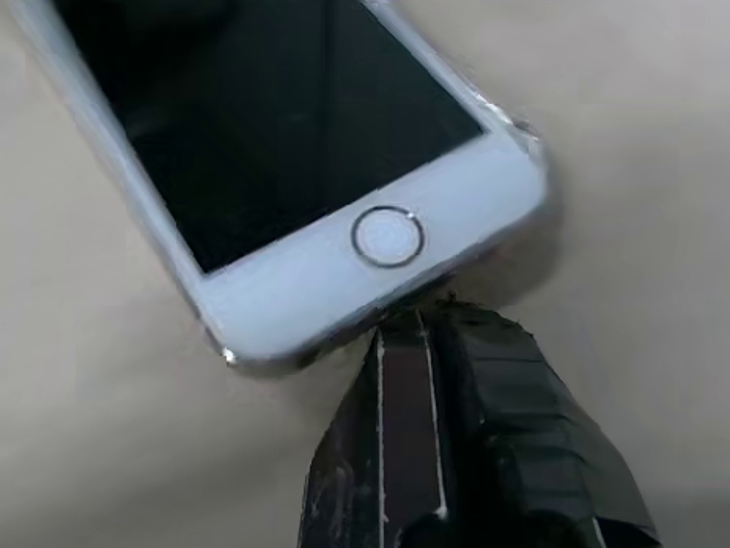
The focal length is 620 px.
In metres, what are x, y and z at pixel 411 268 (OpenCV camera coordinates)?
(0.007, -0.001, 0.091)

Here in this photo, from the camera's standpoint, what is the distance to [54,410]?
9.9cm

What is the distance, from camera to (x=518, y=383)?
6.9cm

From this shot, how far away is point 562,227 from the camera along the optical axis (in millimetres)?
109

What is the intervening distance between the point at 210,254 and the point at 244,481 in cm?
3.4

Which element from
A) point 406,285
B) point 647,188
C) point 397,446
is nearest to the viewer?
point 397,446

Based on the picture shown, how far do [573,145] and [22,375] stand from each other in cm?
10.4

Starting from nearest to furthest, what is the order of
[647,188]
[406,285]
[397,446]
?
[397,446] < [406,285] < [647,188]

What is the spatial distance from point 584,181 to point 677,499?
0.06m

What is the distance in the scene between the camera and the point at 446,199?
9.6 centimetres

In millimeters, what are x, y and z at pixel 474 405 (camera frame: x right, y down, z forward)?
(12, 14, 67)

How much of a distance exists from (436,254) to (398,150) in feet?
0.06

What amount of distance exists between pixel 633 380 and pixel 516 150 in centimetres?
4.2

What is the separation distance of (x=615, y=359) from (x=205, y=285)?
0.218 ft

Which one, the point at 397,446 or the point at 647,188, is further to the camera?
the point at 647,188

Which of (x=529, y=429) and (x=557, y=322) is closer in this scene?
(x=529, y=429)

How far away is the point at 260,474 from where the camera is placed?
9.3 cm

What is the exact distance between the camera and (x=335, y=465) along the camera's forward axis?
0.213ft

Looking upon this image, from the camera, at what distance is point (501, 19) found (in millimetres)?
125

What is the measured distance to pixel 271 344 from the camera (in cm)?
8.8

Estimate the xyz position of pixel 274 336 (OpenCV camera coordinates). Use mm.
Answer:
(-13, 9, 89)

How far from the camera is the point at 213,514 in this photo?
3.62 inches

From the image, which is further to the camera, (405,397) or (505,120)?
(505,120)
